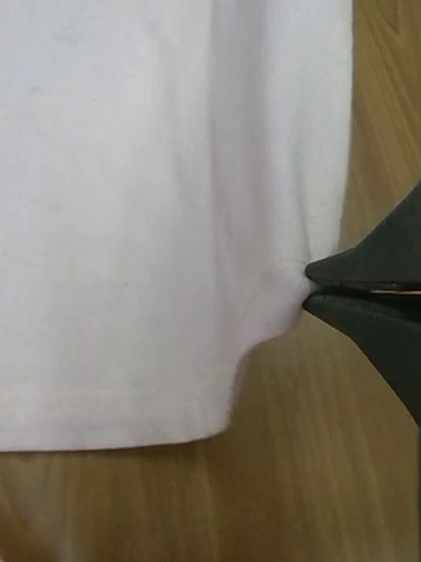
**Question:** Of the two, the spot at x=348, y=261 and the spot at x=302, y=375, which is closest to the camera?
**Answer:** I'd say the spot at x=348, y=261.

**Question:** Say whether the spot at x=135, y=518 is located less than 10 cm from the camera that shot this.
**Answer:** No.

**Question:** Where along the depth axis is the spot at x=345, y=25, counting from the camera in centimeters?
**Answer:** Somewhere near 32.3 cm.

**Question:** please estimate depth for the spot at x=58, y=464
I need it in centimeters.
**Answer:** Estimated at 22.3 cm.

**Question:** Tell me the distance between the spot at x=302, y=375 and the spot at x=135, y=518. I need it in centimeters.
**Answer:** They're about 8.6 cm apart.

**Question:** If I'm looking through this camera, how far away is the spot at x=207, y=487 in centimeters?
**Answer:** 22.8 cm, roughly.

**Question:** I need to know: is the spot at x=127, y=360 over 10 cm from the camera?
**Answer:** Yes.

